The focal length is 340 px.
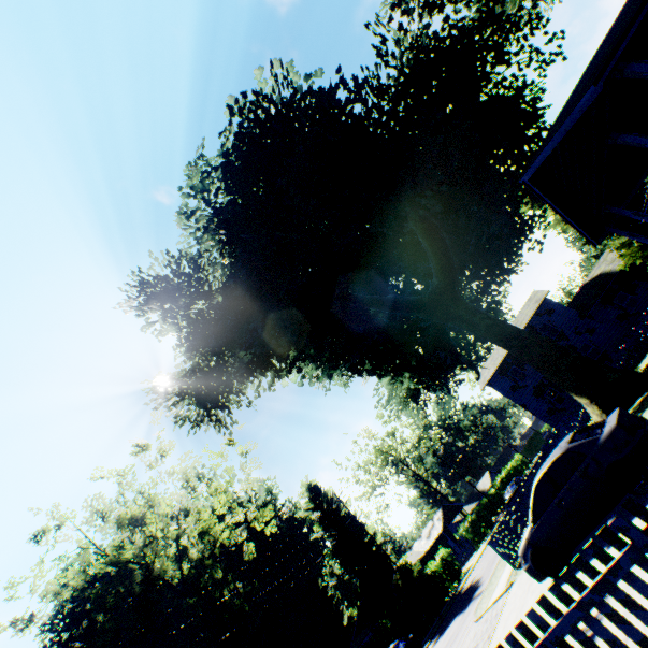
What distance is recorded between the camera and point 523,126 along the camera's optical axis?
59.0 ft

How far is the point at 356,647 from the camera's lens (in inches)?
1664

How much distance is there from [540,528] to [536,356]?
12188mm

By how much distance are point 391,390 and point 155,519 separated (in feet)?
64.8

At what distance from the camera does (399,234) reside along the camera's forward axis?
24.4 metres

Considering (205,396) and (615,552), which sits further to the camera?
(205,396)

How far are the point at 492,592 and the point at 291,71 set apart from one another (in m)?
28.8

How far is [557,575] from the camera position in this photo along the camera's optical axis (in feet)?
28.3

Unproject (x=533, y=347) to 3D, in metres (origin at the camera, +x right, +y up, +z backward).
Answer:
(11.38, -1.26, -18.90)

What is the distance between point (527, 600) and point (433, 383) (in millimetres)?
15108

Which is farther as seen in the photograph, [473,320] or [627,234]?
[473,320]

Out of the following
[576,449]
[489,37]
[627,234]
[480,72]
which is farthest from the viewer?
[480,72]

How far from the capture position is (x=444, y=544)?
186 ft

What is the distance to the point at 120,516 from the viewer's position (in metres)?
23.4

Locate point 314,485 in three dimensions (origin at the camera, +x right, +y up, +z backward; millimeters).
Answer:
(-1229, -19871, -42896)

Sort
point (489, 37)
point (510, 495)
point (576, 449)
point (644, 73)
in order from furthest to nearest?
point (510, 495) > point (489, 37) > point (576, 449) > point (644, 73)

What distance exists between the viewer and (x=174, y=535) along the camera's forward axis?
23311 millimetres

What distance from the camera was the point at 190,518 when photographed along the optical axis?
2612 centimetres

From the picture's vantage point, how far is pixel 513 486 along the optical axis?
93.6 feet

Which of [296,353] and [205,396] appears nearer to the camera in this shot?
[205,396]

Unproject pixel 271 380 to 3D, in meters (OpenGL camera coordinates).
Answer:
(-3.48, -3.72, -22.66)

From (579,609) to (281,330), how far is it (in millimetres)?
16854

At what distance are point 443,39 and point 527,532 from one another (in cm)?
2100
